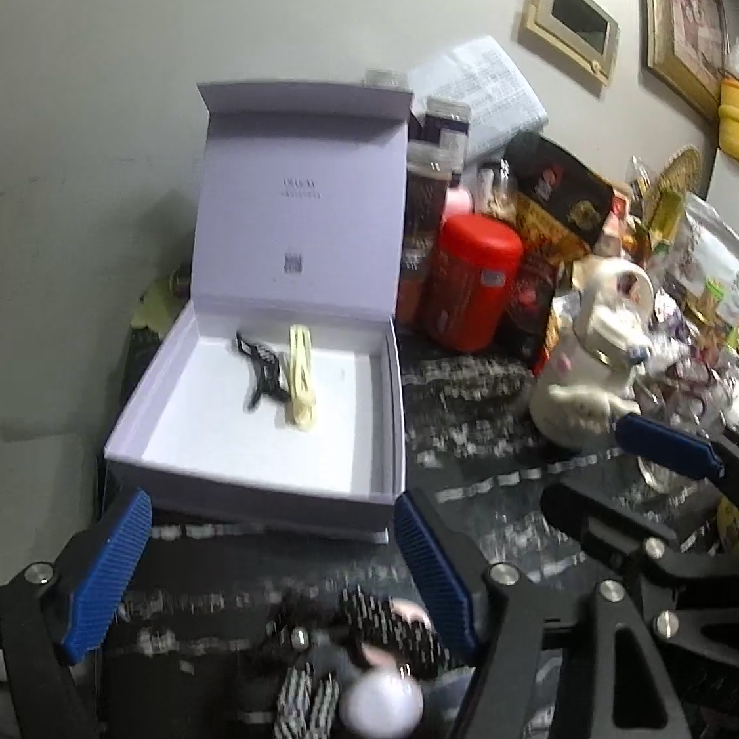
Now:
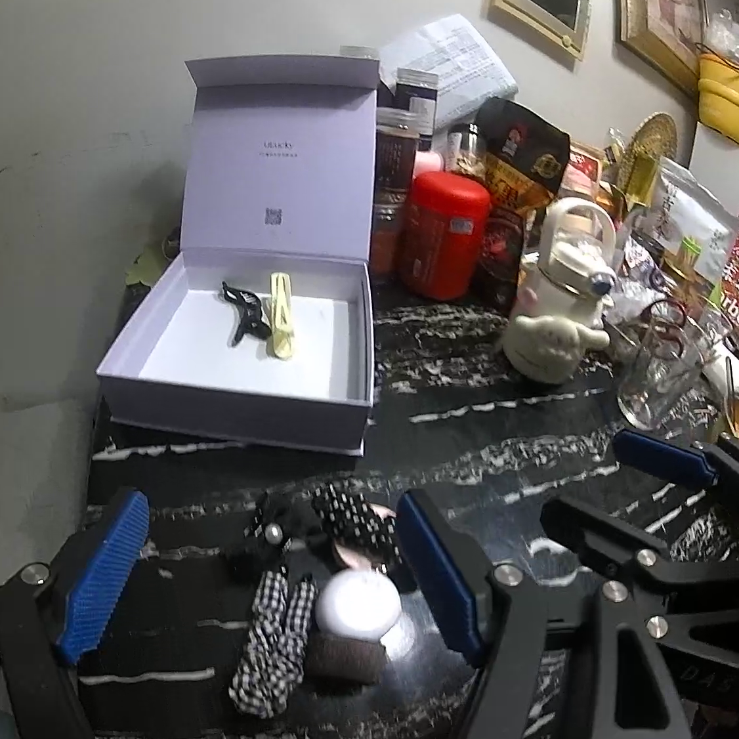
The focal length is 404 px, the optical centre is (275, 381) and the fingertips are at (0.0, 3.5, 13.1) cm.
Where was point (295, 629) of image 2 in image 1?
[320, 725]
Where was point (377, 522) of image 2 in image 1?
[405, 628]
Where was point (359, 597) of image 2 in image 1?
[384, 696]
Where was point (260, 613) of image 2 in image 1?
[285, 709]
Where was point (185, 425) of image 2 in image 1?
[200, 506]
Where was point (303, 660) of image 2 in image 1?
out of view
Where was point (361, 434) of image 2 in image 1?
[386, 523]
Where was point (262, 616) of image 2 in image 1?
[287, 711]
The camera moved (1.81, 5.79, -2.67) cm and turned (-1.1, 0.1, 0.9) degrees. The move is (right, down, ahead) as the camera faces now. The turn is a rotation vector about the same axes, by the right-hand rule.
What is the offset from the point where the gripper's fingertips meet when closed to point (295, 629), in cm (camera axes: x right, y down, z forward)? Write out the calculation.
Same point in image 1: (320, 725)
Lens distortion: too large to triangulate
Depth ≈ 20.5 cm
Right of the camera ≈ 1.2 cm
Down from the camera ≈ 14.6 cm
From the fingertips = (right, down, depth) - fingertips = (1.2, 14.6, 20.5) - (0.0, 3.5, 13.1) = (1.2, 11.1, 7.4) cm
If I closed now, would that point be between the fingertips? no
